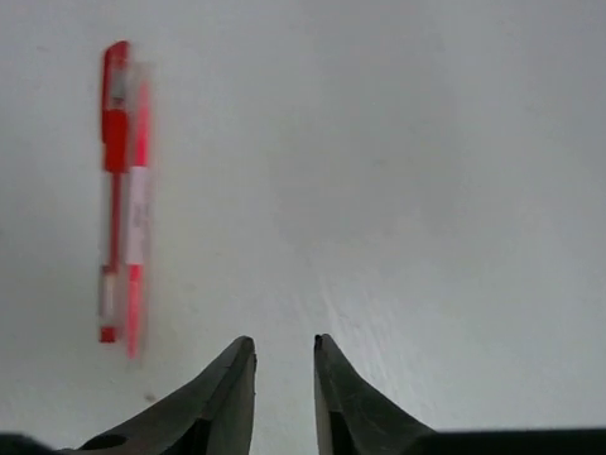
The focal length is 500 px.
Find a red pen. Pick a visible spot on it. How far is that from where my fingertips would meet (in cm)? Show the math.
Where the fingertips would meet: pixel (284, 346), depth ≈ 14.9 cm
Red pen: pixel (115, 60), depth ≈ 25.4 cm
Ahead = object depth − fingertip depth = 25.4 − 14.9 = 10.5 cm
Right of the fingertips ≈ -9.0 cm
Down from the fingertips ≈ -13.3 cm
Straight-line distance = √(ahead² + right² + down²) = √(10.5² + (-9.0)² + (-13.3)²) = 19.2 cm
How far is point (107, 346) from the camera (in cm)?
24.6
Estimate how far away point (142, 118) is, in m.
0.26
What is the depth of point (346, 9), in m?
0.28
